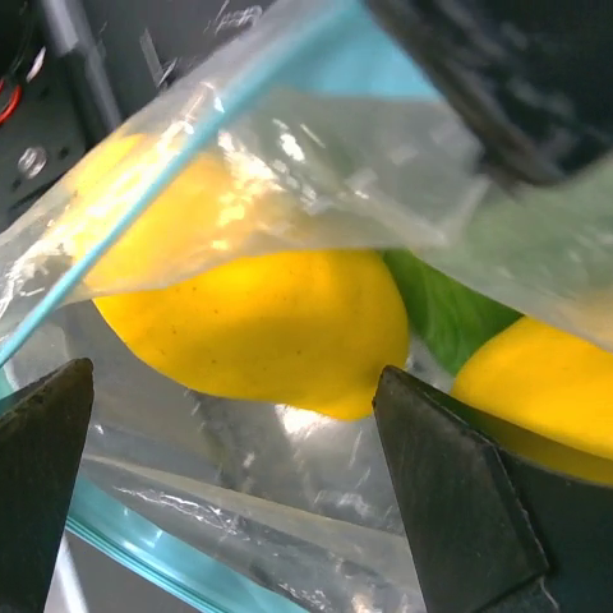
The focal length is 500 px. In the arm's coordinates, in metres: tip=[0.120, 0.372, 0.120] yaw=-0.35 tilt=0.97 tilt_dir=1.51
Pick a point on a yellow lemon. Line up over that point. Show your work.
Yellow lemon: pixel (300, 328)
Going straight down, the gripper lands at: (227, 377)
Error right in the image ≈ 0.025 m
Error up in the image ≈ 0.014 m
Image right, in the arm's axes = (cos(yaw), sin(yaw)) = (cos(-0.35), sin(-0.35)) = (0.939, -0.343)
Image up, in the arm's axes = (-sin(yaw), cos(yaw)) = (0.343, 0.939)
Move = error right × image right + error up × image up = 0.025 × (0.939, -0.343) + 0.014 × (0.343, 0.939) = (0.028, 0.005) m
Target = tip + move = (0.120, 0.372) + (0.028, 0.005) = (0.148, 0.377) m
Distance to move = √(0.028² + 0.005²) = 0.028 m
Lined up before the move (within 0.02 m)? 0.028 ≥ 0.02, so no
